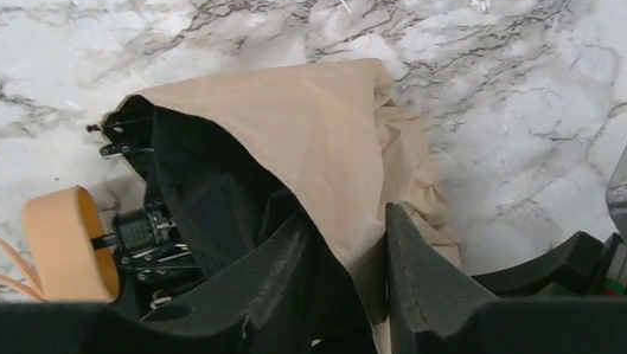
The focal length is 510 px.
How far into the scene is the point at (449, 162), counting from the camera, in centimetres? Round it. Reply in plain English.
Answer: In camera coordinates, the point at (449, 162) has a depth of 28 cm.
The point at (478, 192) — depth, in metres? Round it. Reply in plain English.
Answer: Seen from the camera, the point at (478, 192) lies at a depth of 0.29 m.
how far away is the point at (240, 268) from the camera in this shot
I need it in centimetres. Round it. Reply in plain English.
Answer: The point at (240, 268) appears at a camera distance of 10 cm.
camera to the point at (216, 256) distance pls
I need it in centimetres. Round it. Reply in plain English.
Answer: The point at (216, 256) has a depth from the camera of 19 cm.
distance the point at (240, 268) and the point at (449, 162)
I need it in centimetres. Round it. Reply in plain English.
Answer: Measured in 3D, the distance from the point at (240, 268) to the point at (449, 162) is 21 cm.
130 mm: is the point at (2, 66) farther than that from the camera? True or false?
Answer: true
